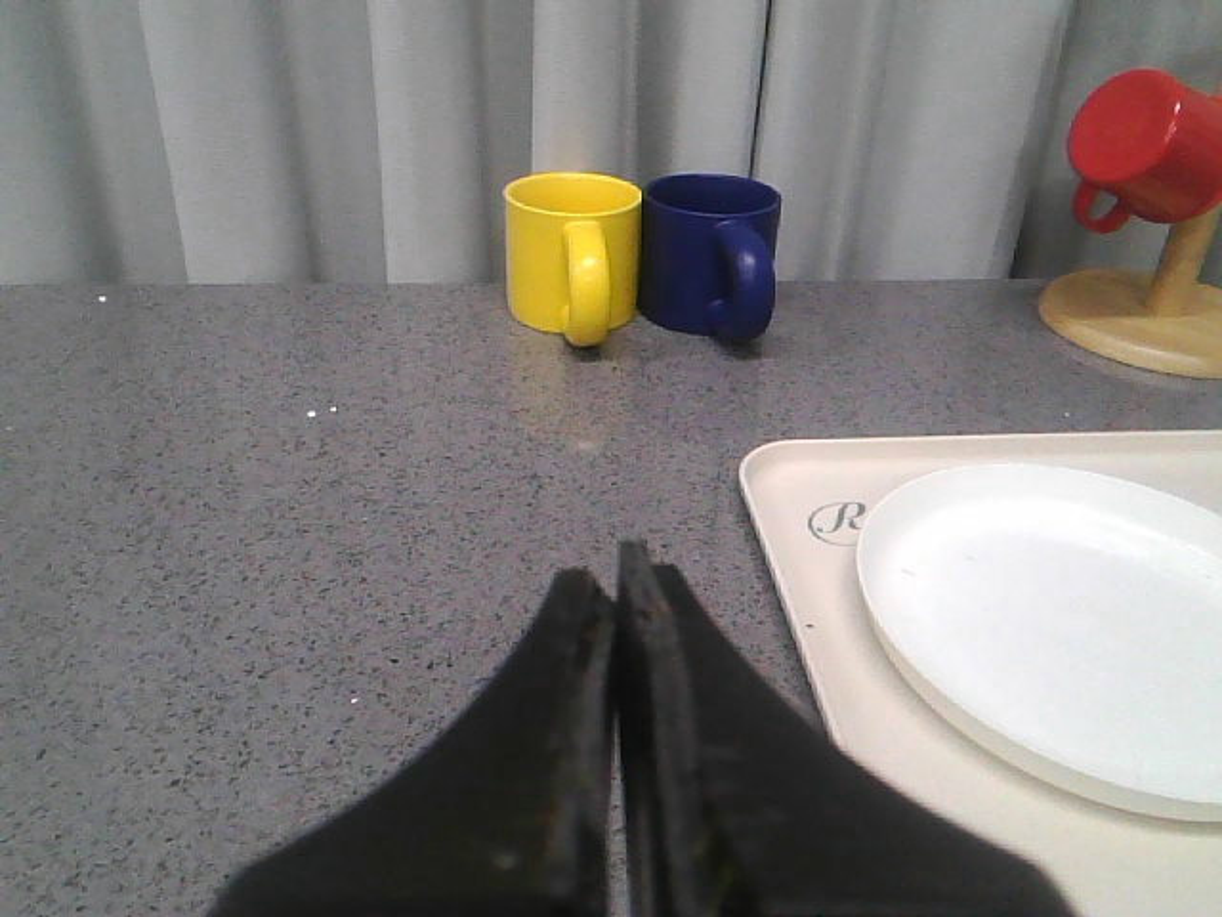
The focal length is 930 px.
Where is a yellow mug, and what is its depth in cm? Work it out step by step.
Pixel: (569, 220)
Endpoints: (506, 259), (636, 259)
Apparent size = 636 − 506 = 130 px
Actual size ≈ 8.3 cm
Distance from the camera = focal length × actual size ÷ apparent size = 930 × 8.3 ÷ 130 = 59.4 cm
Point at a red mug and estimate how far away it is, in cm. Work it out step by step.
Pixel: (1148, 132)
Endpoints: (1144, 69), (1144, 216)
Apparent size = 216 − 69 = 147 px
Actual size ≈ 8.1 cm
Distance from the camera = focal length × actual size ÷ apparent size = 930 × 8.1 ÷ 147 = 51.2 cm
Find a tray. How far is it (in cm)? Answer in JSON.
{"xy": [1121, 864], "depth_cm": 28.6}
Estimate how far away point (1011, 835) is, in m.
0.294
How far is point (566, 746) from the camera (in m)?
0.077
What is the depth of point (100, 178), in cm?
65.6
